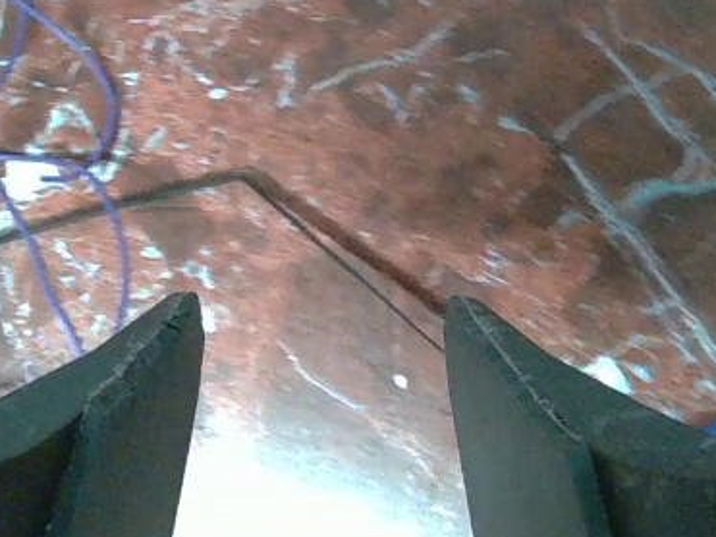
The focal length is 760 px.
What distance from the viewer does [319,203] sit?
7.98 inches

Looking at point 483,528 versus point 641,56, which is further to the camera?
point 641,56

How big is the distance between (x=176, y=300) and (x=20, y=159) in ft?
0.37

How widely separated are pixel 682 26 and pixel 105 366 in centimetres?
15.1

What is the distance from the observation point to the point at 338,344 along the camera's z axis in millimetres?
207

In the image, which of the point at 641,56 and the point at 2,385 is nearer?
the point at 641,56

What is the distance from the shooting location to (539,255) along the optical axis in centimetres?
19.2

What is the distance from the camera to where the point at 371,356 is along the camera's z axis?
20.5cm

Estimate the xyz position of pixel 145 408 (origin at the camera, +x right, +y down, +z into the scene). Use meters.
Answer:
(-0.030, 0.020, 0.107)

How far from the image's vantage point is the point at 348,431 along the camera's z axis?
20.9cm

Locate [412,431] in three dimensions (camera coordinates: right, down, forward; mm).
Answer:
(14, 43, 205)

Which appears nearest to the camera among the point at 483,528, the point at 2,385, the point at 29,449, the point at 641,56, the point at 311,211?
the point at 29,449

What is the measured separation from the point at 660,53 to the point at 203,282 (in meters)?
0.13

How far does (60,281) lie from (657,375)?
0.17 m

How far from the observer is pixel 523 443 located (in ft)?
0.31

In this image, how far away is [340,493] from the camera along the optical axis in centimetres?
21.2

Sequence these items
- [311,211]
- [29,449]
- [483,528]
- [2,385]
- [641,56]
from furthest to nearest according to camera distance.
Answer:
1. [2,385]
2. [311,211]
3. [641,56]
4. [483,528]
5. [29,449]

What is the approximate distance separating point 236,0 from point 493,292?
10.4 cm

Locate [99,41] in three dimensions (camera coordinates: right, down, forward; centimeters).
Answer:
(-7.4, -6.5, 21.1)

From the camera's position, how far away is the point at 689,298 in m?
0.18

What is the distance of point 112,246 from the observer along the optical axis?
0.22m

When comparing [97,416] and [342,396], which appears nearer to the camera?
[97,416]

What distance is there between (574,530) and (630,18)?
0.14 m
